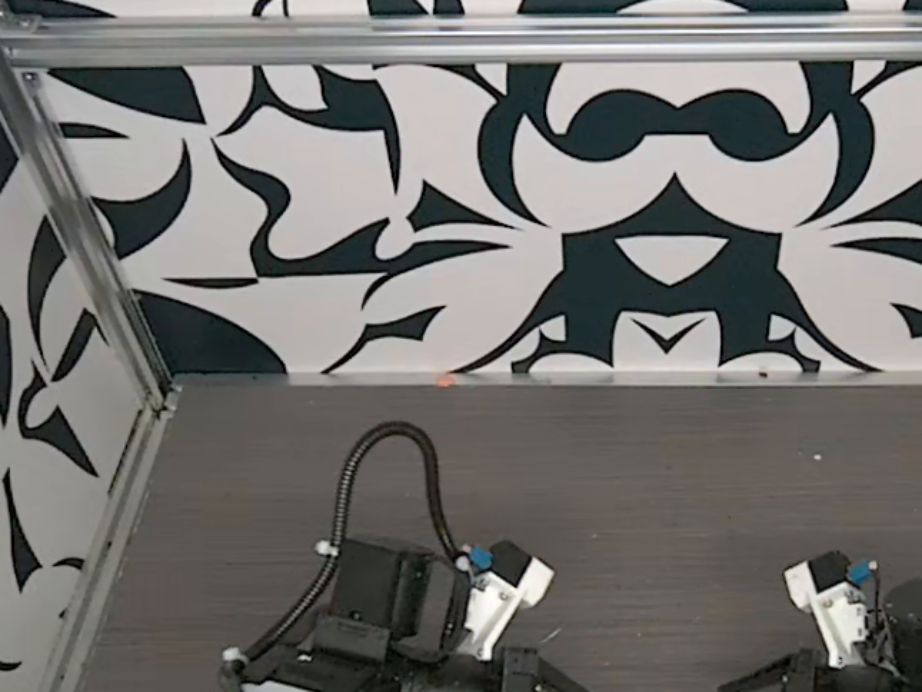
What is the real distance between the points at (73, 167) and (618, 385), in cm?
61.3
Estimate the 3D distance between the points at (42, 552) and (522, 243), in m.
0.568
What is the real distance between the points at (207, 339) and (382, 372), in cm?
19.7
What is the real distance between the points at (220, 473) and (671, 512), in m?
0.509
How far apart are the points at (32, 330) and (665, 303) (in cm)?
64.2
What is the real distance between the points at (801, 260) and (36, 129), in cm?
76.0
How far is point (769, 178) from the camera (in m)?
1.090
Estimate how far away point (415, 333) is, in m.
1.235
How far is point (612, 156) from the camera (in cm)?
107.2
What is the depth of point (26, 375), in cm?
104.6
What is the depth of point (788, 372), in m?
1.287
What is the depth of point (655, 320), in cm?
123.5
